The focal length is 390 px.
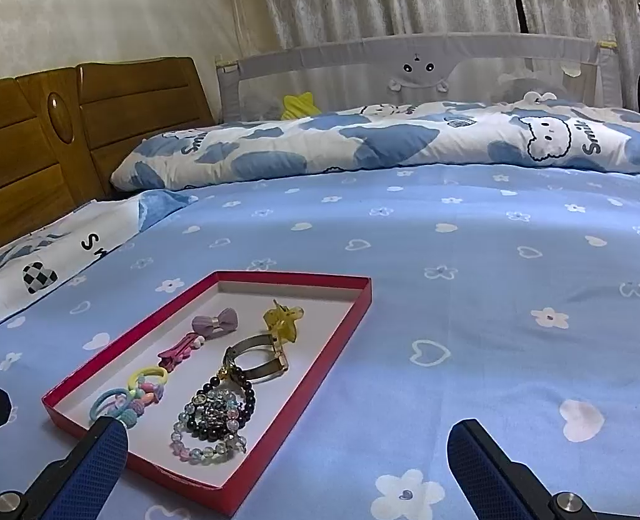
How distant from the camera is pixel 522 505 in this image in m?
0.062

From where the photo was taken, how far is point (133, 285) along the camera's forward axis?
0.541 metres

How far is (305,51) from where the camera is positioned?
1557mm

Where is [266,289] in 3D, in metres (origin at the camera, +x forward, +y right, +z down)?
(0.453, -0.063, 0.035)

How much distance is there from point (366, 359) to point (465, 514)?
0.536 ft

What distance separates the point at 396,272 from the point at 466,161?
646mm

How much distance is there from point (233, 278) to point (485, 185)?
0.582 m

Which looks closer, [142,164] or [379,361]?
[379,361]

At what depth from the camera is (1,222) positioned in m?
0.787

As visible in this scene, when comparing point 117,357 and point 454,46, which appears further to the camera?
point 454,46

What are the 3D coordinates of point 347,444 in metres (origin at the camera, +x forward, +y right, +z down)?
(0.228, 0.020, 0.118)

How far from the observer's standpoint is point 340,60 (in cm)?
153.6

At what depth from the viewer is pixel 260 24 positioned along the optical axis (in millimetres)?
2125

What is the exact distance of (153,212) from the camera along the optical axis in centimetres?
86.8

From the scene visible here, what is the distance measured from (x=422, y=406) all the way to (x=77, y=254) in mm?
711

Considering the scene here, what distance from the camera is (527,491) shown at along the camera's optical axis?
2.56 inches

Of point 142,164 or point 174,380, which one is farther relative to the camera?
point 142,164

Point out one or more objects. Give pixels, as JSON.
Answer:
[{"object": "red-rimmed tray", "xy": [315, 355]}]
